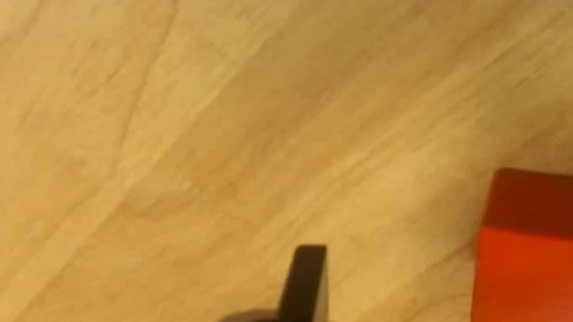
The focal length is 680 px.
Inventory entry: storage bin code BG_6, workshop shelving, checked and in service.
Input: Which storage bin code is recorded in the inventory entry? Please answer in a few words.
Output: BG_6
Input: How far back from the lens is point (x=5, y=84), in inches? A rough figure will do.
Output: ~9 inches
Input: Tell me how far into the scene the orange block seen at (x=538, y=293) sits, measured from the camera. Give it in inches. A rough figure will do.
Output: ~6 inches
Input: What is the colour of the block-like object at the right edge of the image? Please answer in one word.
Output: Red
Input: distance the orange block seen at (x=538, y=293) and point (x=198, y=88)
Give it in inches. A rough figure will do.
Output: ~4 inches
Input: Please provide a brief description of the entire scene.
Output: The image shows a close, slightly blurred view of a wood-grain surface. A brightly coloured, block-like object is partly visible at the right edge, and a dark, narrow part, which appears to belong to the gripper, extends upward from the bottom edge. Most of the surface is otherwise empty.
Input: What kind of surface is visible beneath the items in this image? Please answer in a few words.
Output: A light wood-grain surface
